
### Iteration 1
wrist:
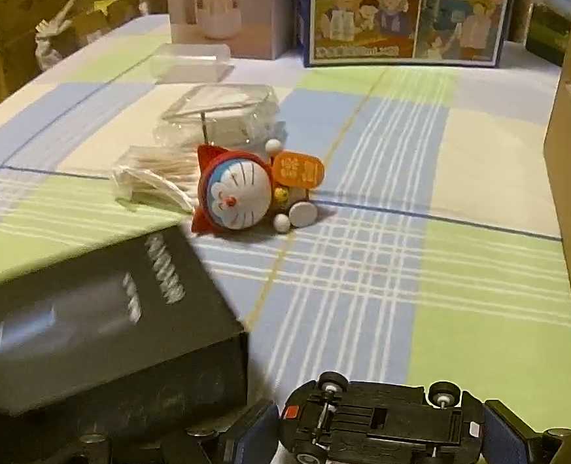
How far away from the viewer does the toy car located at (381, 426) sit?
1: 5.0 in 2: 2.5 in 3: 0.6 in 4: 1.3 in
1
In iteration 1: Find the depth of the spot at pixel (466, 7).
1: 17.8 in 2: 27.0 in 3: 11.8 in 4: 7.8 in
1
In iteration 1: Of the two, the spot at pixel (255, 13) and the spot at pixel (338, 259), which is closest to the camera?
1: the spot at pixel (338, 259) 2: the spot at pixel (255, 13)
1

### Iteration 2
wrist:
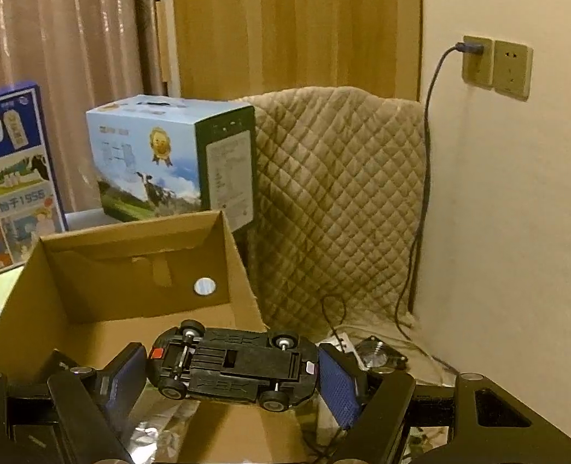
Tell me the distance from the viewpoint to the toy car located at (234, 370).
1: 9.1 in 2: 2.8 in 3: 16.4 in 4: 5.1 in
4
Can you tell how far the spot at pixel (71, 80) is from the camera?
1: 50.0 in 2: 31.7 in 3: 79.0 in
1
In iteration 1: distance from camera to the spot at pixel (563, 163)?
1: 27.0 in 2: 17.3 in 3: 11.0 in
3
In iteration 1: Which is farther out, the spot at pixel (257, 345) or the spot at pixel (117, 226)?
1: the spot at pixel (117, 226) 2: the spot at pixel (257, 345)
1
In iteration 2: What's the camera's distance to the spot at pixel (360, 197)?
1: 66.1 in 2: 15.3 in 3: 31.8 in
3
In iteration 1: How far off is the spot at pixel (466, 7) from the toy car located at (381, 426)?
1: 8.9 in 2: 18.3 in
2
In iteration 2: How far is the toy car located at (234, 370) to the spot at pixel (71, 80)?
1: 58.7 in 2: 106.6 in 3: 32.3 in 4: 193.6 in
1
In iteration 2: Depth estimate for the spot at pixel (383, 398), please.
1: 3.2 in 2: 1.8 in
1
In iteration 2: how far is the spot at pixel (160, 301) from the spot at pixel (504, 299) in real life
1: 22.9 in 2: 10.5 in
1
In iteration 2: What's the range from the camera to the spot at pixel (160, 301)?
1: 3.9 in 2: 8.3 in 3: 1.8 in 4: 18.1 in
4
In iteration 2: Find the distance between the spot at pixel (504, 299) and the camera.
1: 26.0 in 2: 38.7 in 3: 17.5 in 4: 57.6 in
1
